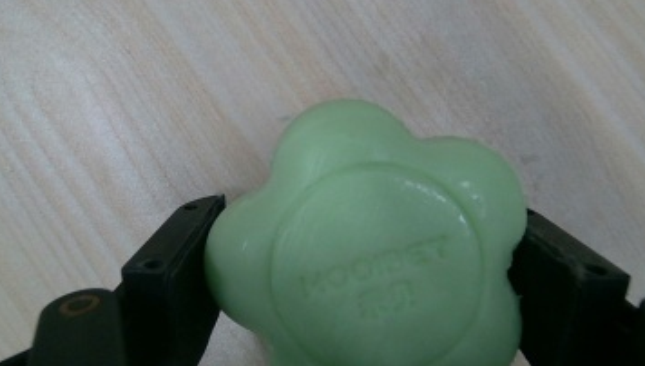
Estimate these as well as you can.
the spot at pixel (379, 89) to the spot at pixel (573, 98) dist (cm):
5
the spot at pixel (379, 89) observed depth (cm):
11
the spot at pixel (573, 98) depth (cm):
11
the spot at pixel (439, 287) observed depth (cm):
7
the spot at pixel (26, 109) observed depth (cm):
10
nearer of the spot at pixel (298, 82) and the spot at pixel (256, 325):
spot at pixel (256, 325)
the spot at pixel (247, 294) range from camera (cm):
7
